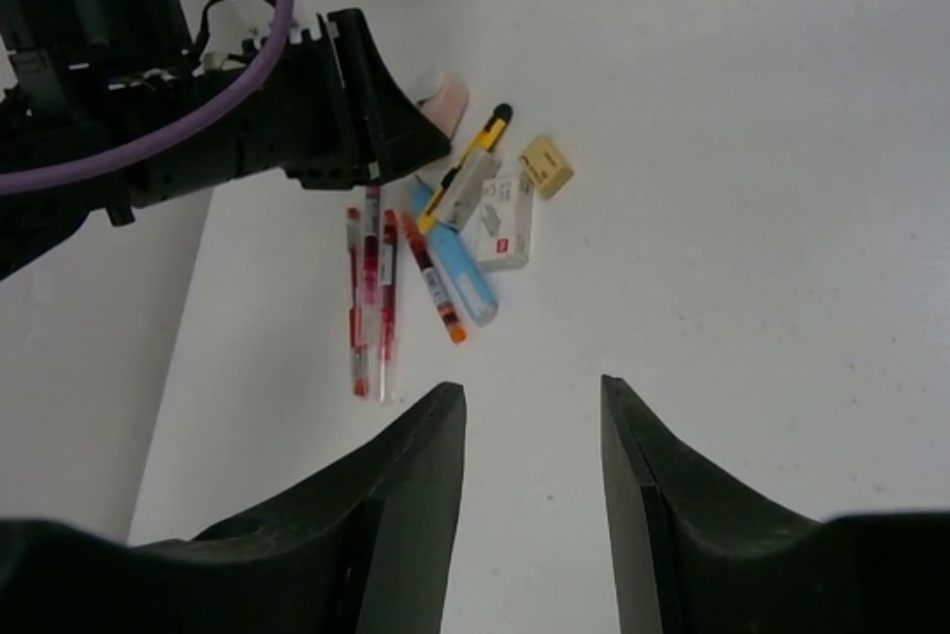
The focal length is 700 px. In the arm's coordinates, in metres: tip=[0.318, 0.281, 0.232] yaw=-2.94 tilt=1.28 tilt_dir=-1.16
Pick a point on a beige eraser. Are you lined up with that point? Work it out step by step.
Beige eraser: pixel (543, 160)
Where the gripper would land if lowered straight down: (814, 471)
Offset right in the image ≈ -0.129 m
Offset up in the image ≈ 0.193 m
Image right, in the arm's axes = (cos(yaw), sin(yaw)) = (cos(-2.94), sin(-2.94)) = (-0.980, -0.200)
Image up, in the arm's axes = (-sin(yaw), cos(yaw)) = (0.200, -0.980)
Move = offset right · image right + offset up · image up = -0.129 · (-0.980, -0.200) + 0.193 · (0.200, -0.980) = (0.165, -0.163) m
Goal = tip + move = (0.318, 0.281) + (0.165, -0.163) = (0.483, 0.118) m
Length of the move = √(0.165² + (-0.163)²) = 0.232 m
Lined up (within 0.02 m)? 0.232 ≥ 0.02, so no
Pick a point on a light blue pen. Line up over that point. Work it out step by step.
Light blue pen: pixel (445, 243)
Where the gripper would land if lowered straight down: (814, 471)
Offset right in the image ≈ -0.213 m
Offset up in the image ≈ 0.162 m
Image right, in the arm's axes = (cos(yaw), sin(yaw)) = (cos(-2.94), sin(-2.94)) = (-0.980, -0.200)
Image up, in the arm's axes = (-sin(yaw), cos(yaw)) = (0.200, -0.980)
Move = offset right · image right + offset up · image up = -0.213 · (-0.980, -0.200) + 0.162 · (0.200, -0.980) = (0.241, -0.116) m
Goal = tip + move = (0.318, 0.281) + (0.241, -0.116) = (0.559, 0.165) m
Length of the move = √(0.241² + (-0.116)²) = 0.267 m
Lined up to begin with (within 0.02 m)? 0.267 ≥ 0.02, so no
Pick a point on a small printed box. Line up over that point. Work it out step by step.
Small printed box: pixel (504, 216)
Where the gripper would land if lowered straight down: (814, 471)
Offset right in the image ≈ -0.159 m
Offset up in the image ≈ 0.163 m
Image right, in the arm's axes = (cos(yaw), sin(yaw)) = (cos(-2.94), sin(-2.94)) = (-0.980, -0.200)
Image up, in the arm's axes = (-sin(yaw), cos(yaw)) = (0.200, -0.980)
Move = offset right · image right + offset up · image up = -0.159 · (-0.980, -0.200) + 0.163 · (0.200, -0.980) = (0.188, -0.128) m
Goal = tip + move = (0.318, 0.281) + (0.188, -0.128) = (0.506, 0.153) m
Length of the move = √(0.188² + (-0.128)²) = 0.227 m
Lined up to begin with (within 0.02 m)? 0.227 ≥ 0.02, so no
